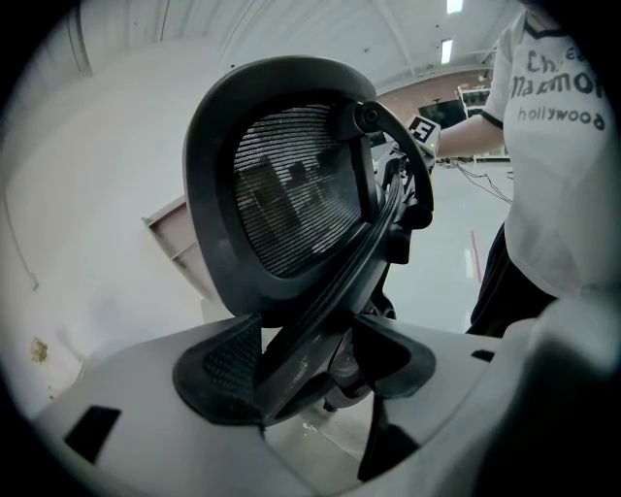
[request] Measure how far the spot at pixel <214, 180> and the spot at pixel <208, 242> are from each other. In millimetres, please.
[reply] 31 mm.
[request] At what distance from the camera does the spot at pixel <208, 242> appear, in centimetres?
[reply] 6.4 cm.
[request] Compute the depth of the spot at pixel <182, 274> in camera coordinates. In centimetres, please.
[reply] 65.4 cm.
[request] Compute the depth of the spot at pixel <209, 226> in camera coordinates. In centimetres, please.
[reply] 6.3 cm.
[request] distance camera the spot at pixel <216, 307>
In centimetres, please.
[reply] 71.8 cm.
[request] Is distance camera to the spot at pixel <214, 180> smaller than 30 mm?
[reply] Nope.
